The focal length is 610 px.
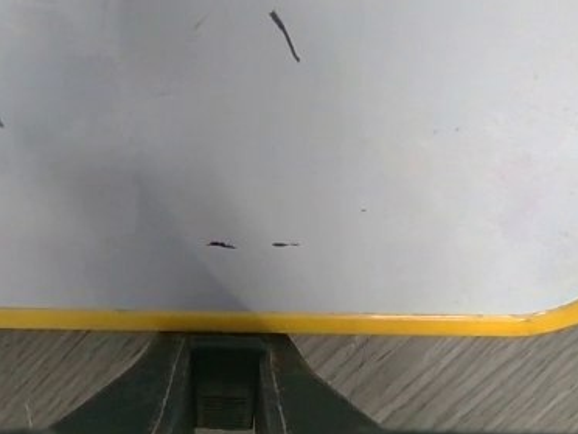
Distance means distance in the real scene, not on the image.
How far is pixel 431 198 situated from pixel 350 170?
0.068 ft

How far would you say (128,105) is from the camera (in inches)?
5.28

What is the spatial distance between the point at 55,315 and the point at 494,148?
0.11m

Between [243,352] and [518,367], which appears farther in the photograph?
[518,367]

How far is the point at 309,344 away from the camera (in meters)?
0.15

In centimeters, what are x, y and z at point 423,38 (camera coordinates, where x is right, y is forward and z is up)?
(2.8, 13.6, 3.8)

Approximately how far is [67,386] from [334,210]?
81 mm

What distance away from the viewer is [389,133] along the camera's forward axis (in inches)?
5.54

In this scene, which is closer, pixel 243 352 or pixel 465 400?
pixel 243 352

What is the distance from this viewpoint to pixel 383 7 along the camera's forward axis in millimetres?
133

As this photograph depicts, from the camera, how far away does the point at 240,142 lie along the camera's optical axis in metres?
0.14

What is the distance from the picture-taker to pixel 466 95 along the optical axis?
5.52 inches

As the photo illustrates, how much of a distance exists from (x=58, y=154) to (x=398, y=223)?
8.1cm

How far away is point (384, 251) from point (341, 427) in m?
0.07

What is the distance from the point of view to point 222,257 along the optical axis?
0.479ft

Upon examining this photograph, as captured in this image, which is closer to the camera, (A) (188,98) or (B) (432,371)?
(A) (188,98)

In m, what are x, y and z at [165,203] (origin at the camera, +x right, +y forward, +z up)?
(-0.029, 0.142, 0.003)

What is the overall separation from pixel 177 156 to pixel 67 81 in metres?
0.03

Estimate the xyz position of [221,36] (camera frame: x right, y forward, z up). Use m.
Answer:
(-0.015, 0.132, 0.038)

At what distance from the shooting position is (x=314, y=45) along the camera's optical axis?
0.441 feet

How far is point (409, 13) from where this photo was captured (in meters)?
0.13
